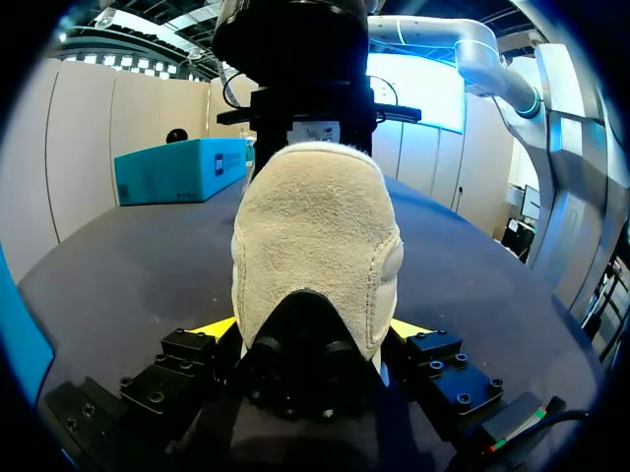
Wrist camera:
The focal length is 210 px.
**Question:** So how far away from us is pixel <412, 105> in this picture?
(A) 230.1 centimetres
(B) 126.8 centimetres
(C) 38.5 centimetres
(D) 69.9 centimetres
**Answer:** B

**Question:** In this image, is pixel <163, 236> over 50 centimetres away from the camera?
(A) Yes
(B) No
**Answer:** B

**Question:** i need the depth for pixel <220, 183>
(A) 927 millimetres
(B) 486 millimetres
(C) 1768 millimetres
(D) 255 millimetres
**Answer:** B

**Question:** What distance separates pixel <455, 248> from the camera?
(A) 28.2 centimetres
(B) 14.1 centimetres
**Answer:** A

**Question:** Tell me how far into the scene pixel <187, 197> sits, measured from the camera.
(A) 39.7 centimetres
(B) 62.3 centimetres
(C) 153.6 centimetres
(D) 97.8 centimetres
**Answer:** A

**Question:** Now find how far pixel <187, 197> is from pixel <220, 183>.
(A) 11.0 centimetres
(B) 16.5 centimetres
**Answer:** A

